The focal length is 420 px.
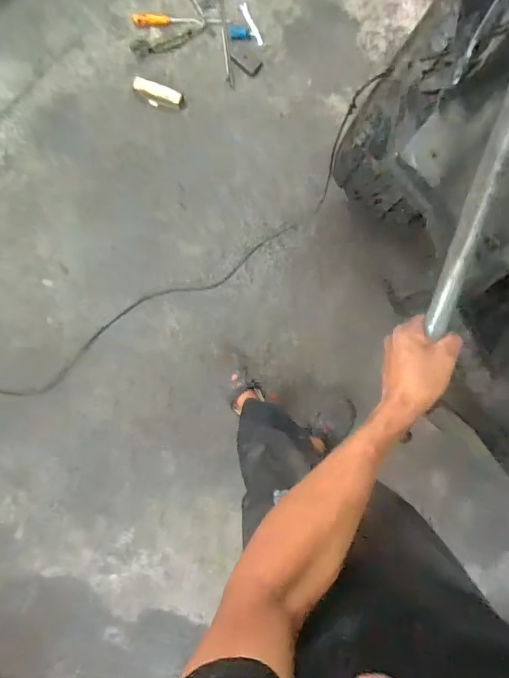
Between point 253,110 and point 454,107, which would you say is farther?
point 253,110

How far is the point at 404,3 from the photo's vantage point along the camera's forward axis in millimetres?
1292

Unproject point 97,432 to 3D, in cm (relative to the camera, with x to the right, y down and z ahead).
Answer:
(-47.3, 28.4, 126.0)

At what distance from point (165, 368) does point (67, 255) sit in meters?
0.464

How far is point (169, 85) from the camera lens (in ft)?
4.280

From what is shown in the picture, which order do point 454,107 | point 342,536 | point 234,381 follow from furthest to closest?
point 234,381 > point 454,107 > point 342,536

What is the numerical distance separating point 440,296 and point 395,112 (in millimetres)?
371

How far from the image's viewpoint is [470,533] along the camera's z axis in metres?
1.345

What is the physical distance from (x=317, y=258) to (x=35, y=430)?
997mm

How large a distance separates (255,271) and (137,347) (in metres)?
0.437

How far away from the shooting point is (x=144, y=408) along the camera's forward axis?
125.7 centimetres

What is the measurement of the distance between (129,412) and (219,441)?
0.287m

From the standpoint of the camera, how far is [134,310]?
1311 millimetres

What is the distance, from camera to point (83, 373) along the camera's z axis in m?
1.288

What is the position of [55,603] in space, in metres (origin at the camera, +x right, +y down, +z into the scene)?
(-0.628, 0.837, 1.318)

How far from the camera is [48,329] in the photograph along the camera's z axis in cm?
125.9

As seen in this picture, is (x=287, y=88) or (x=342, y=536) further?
(x=287, y=88)

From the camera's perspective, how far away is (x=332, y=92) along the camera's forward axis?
1.280 meters

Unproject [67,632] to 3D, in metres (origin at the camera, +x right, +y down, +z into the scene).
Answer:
(-0.587, 0.923, 1.311)

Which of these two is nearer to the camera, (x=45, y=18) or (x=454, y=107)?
(x=454, y=107)

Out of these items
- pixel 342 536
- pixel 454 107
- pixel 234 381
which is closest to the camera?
pixel 342 536

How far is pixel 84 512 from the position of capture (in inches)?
50.49

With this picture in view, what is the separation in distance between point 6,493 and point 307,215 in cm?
123.2
